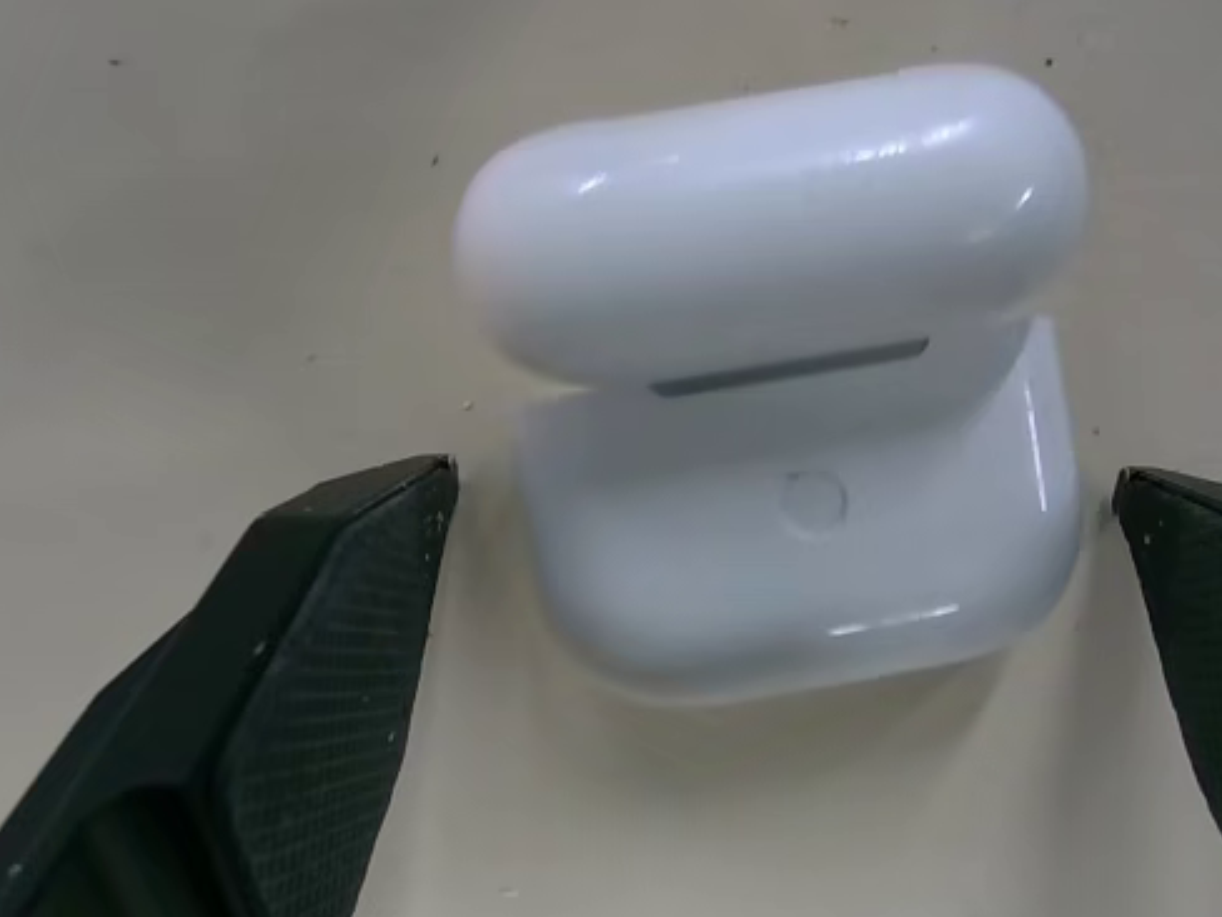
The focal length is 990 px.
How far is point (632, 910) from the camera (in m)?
0.113
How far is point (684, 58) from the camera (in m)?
0.113
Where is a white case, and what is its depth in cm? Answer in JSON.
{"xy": [782, 384], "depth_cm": 8.5}
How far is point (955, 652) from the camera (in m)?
0.090
